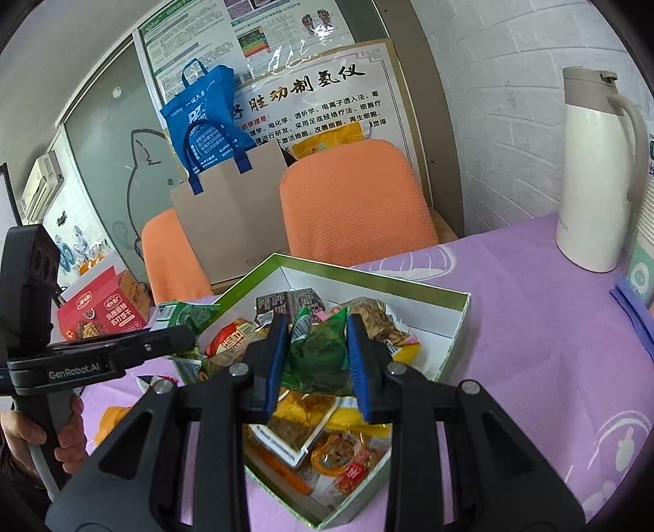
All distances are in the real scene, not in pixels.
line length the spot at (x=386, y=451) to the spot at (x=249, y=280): 0.275 m
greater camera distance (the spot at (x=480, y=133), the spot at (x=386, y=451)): the spot at (x=480, y=133)
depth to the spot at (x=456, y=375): 0.188 m
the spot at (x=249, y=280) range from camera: 0.346 m
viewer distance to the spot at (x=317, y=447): 0.160 m
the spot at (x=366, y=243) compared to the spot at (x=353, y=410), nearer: the spot at (x=353, y=410)
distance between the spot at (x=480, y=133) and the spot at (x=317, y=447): 0.808 m
